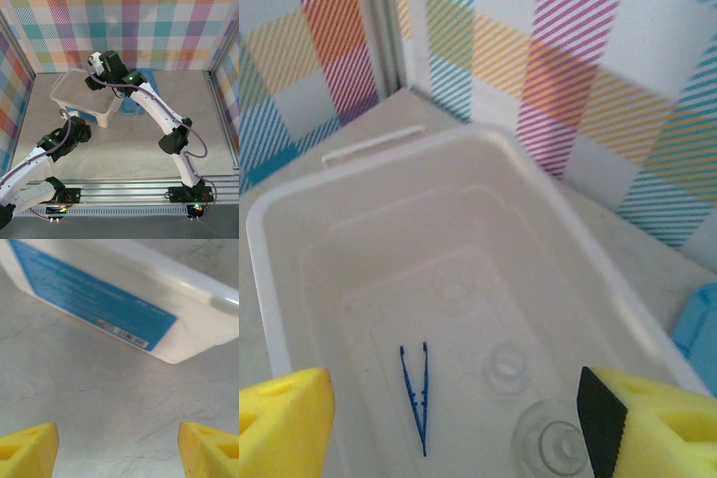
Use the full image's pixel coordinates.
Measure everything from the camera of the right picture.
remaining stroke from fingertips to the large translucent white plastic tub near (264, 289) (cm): 16.3
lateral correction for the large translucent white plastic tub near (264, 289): left
